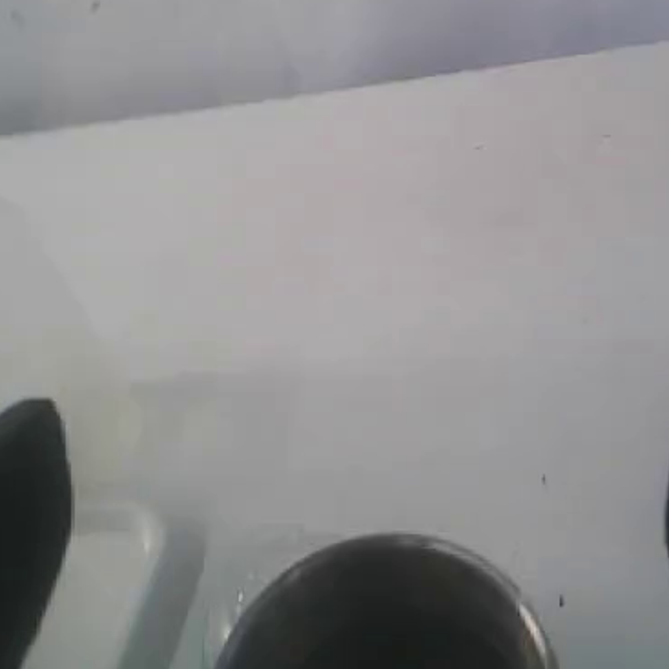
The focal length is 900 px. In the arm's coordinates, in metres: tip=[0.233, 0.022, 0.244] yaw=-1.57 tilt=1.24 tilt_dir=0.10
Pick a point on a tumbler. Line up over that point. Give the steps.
Tumbler: pixel (381, 644)
Going straight down, the gripper lands: below the image
Gap right in the image ≈ -0.035 m
Gap up in the image ≈ 0.060 m
Image right, in the arm's axes = (cos(yaw), sin(yaw)) = (cos(-1.57), sin(-1.57)) = (0.001, -1.000)
Image up, in the arm's axes = (-sin(yaw), cos(yaw)) = (1.000, 0.001)
Move = gap right × image right + gap up × image up = -0.035 × (0.001, -1.000) + 0.060 × (1.000, 0.001) = (0.060, 0.035) m
New position = tip + move = (0.233, 0.022) + (0.060, 0.035) = (0.293, 0.057) m
Distance to move = √(0.060² + 0.035²) = 0.069 m
Lined up to begin with (within 0.02 m)? 0.069 ≥ 0.02, so no
